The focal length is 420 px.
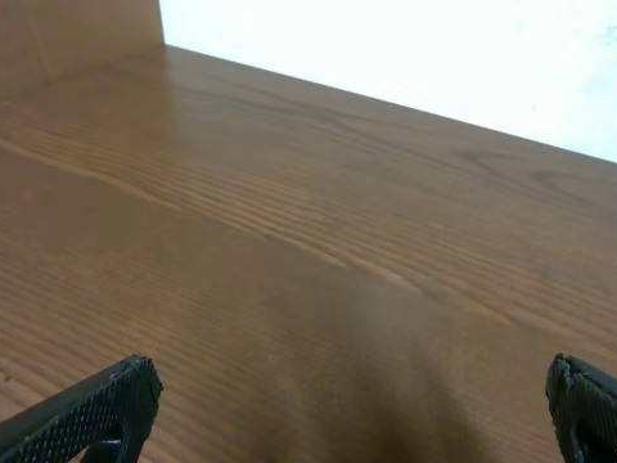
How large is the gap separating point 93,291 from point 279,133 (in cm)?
27.9

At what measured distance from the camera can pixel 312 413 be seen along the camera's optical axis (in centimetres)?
24.6

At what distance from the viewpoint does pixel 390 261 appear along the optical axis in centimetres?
34.7

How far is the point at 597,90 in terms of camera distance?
1.570 feet

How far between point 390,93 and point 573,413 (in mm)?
566

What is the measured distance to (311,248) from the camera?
354mm

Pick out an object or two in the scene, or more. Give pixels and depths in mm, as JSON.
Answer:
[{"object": "pale wall", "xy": [514, 64], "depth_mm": 502}]

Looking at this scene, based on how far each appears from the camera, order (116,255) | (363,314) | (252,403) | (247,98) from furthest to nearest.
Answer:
(247,98) > (116,255) > (363,314) > (252,403)

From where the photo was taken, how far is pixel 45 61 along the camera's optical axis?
0.552 m

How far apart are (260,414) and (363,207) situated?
0.720 ft

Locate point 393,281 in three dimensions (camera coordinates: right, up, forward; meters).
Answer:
(0.069, -0.040, 0.331)

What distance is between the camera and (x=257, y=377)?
262 mm

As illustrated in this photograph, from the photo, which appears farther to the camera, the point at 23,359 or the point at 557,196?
the point at 557,196

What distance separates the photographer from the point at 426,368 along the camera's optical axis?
271mm

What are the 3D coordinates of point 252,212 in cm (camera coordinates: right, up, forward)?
(-4.9, 1.7, 38.6)

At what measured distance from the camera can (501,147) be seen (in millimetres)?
522

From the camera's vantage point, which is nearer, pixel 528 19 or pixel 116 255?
pixel 116 255

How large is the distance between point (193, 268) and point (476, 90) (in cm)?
43.4
